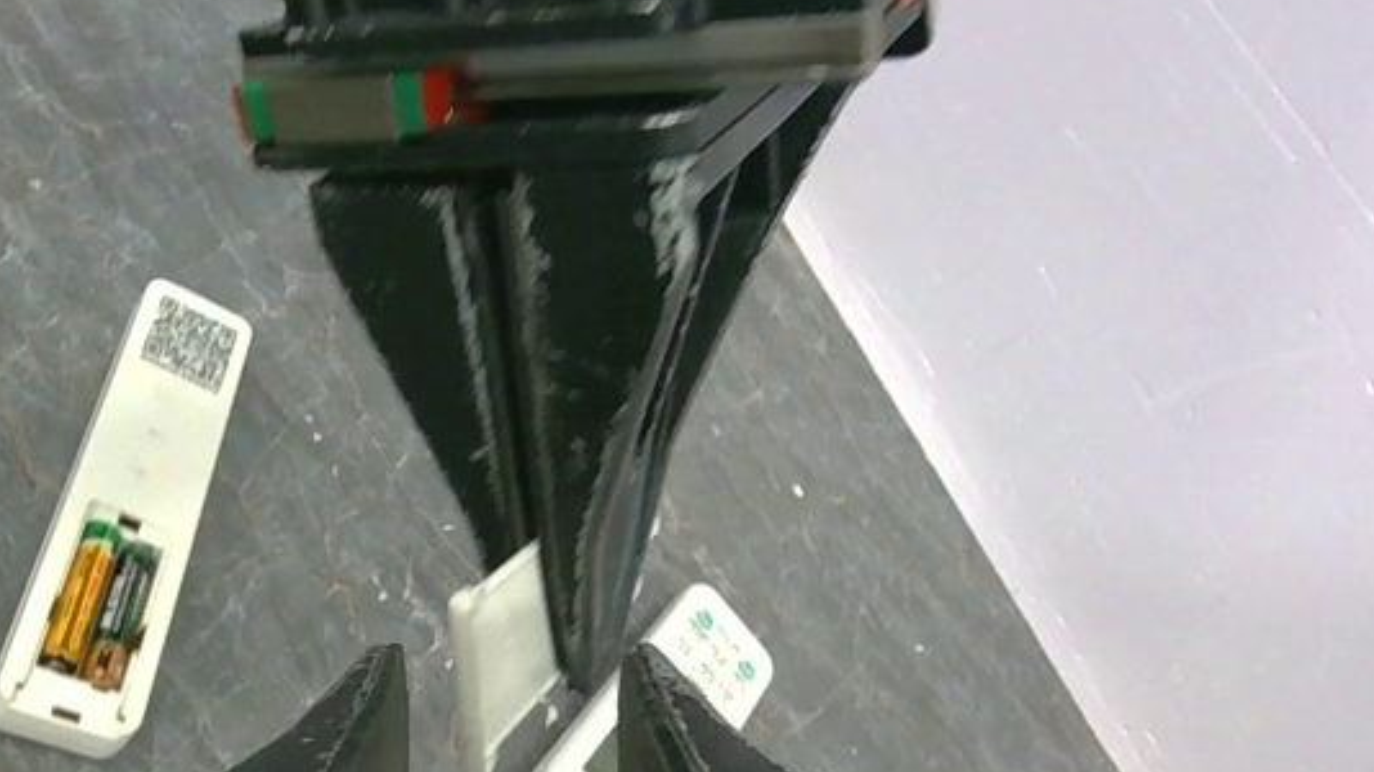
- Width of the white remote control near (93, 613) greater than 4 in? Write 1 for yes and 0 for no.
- 0
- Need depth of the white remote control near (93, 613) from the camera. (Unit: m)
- Roughly 0.283 m.
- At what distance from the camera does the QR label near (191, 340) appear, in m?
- Close to 0.341 m.
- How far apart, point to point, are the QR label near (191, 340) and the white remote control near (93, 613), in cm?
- Around 9.9 cm, point to point.
